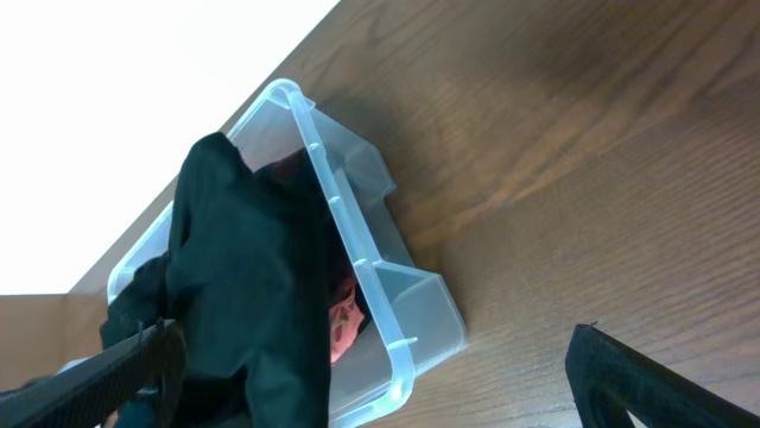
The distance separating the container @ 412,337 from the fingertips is 16.5 centimetres.
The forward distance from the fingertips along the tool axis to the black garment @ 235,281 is 17.3 centimetres.
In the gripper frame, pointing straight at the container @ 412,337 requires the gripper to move down.
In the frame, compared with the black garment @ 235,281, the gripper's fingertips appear lower.
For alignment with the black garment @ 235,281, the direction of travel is left.
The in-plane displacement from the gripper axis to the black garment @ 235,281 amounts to 10.9 centimetres left and 9.9 centimetres down.
